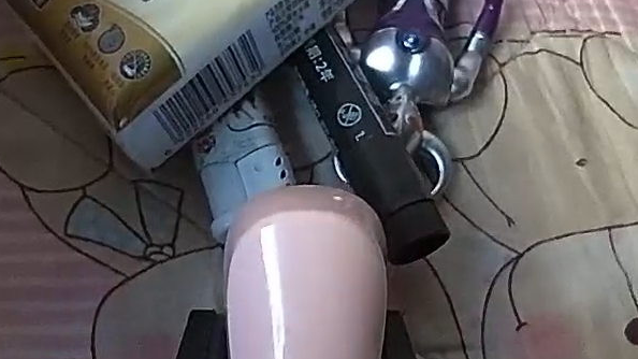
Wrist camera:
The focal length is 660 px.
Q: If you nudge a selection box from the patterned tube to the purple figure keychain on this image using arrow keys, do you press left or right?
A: Right.
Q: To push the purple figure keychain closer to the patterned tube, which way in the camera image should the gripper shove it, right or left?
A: Left.
